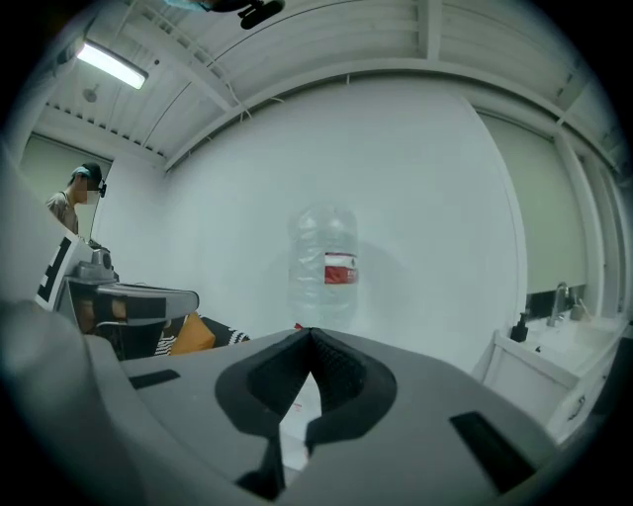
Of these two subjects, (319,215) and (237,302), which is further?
(237,302)

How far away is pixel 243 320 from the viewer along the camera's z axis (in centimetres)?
89.9

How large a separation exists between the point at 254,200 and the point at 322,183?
1.634 ft

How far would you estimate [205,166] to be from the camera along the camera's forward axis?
134.1cm

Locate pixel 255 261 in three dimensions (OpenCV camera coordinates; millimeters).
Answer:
(-379, 46, 908)

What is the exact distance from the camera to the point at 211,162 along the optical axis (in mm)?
1306

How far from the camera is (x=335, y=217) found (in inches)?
19.26

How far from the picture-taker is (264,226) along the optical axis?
2.995 ft

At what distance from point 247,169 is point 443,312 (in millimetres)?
1557

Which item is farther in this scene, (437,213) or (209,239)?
(209,239)

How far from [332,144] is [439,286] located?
3.205 ft

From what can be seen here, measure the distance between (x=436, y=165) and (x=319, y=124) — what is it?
2.668ft

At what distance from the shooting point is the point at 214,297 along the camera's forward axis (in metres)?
1.010

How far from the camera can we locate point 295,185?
867 mm

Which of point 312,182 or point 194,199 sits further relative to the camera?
point 194,199

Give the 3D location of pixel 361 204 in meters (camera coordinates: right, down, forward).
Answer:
(0.231, -0.252, 0.714)

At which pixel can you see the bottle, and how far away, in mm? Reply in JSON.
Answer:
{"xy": [323, 262], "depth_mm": 466}

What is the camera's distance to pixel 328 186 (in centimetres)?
78.7
